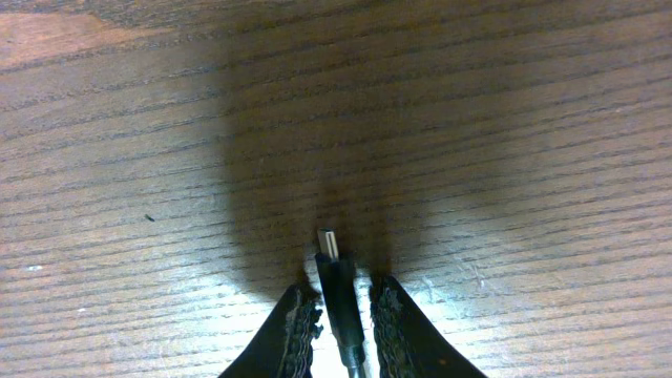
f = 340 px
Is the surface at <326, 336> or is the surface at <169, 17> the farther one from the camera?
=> the surface at <326, 336>
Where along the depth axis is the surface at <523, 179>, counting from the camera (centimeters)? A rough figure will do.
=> 9 cm
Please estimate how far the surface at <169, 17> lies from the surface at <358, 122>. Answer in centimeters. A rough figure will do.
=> 5 cm
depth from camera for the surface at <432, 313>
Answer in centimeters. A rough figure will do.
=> 10 cm
